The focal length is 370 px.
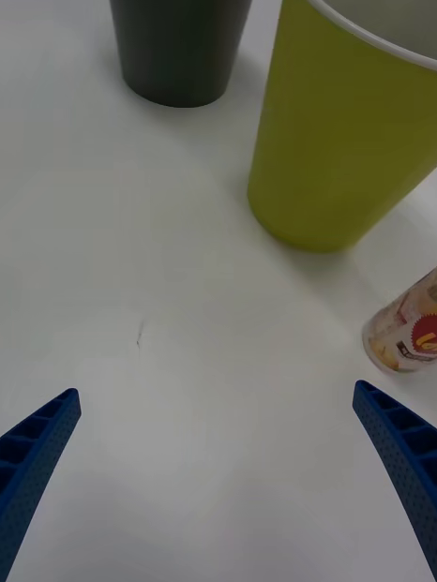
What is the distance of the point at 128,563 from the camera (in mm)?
244

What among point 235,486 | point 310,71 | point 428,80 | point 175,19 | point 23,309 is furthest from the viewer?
point 175,19

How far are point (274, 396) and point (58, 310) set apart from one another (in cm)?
20.7

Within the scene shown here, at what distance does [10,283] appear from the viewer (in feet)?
1.07

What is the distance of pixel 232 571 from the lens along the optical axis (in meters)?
0.26

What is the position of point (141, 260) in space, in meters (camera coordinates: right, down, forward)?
(-0.078, -0.031, 0.371)

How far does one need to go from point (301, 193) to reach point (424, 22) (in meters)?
0.20

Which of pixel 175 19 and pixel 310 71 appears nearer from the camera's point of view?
pixel 310 71

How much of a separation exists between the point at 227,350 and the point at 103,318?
0.12m

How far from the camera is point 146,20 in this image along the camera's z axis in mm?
400

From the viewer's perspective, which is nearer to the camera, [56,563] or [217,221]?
[56,563]

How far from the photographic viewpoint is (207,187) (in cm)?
43.7

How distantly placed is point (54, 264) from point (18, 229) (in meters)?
0.06

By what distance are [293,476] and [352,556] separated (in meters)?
0.07

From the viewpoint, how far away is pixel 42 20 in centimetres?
54.0

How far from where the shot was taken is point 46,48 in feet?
1.67

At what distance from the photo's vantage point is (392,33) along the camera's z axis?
0.35 metres

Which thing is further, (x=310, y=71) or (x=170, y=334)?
(x=170, y=334)

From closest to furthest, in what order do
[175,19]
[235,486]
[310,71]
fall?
1. [310,71]
2. [235,486]
3. [175,19]

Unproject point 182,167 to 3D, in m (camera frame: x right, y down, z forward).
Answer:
(-0.044, -0.150, 0.446)

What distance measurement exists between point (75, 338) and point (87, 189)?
17.6 centimetres

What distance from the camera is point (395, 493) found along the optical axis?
12.19 inches

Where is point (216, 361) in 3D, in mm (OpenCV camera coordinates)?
(-2, 64, 335)
